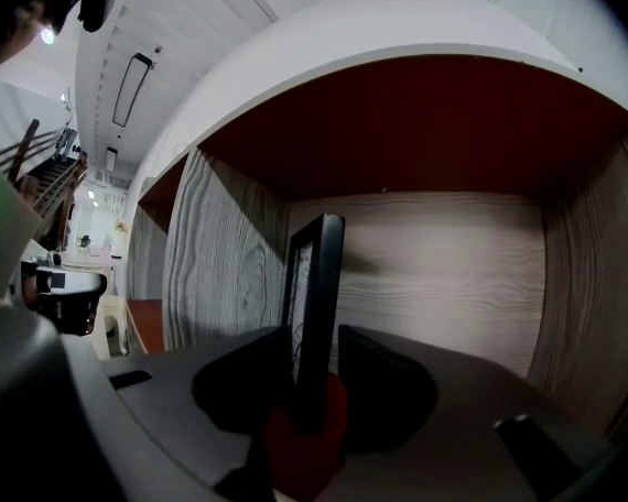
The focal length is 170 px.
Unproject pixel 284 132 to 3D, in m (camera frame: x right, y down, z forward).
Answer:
(-0.019, -0.077, 0.093)

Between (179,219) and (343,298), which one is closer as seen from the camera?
(179,219)

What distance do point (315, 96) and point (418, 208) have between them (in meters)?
0.136

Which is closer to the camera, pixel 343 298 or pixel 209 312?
pixel 209 312

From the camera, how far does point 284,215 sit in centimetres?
21.0

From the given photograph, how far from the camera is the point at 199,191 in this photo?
11.1 centimetres

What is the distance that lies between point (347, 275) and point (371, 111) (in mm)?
145

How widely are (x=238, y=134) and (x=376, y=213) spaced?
0.471 feet

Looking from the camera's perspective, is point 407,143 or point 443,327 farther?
point 443,327

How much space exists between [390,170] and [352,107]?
0.232ft

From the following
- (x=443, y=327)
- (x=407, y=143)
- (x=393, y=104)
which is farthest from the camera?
(x=443, y=327)

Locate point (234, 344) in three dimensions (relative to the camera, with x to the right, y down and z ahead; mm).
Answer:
(-38, 45, 69)

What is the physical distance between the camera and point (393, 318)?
0.145 metres

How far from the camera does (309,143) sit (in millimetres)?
104

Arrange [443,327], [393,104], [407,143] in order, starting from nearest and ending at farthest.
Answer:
[393,104], [407,143], [443,327]

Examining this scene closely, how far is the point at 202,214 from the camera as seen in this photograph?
0.115 m

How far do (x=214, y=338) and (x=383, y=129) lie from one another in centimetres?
20.4

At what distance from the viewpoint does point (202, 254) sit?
11.7cm

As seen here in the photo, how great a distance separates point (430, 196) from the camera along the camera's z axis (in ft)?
0.464

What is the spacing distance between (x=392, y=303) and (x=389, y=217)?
0.281 ft

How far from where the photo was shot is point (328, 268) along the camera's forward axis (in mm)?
107

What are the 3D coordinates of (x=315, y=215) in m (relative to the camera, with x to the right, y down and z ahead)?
(0.002, -0.043, 0.198)

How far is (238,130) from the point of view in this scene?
9.0 centimetres
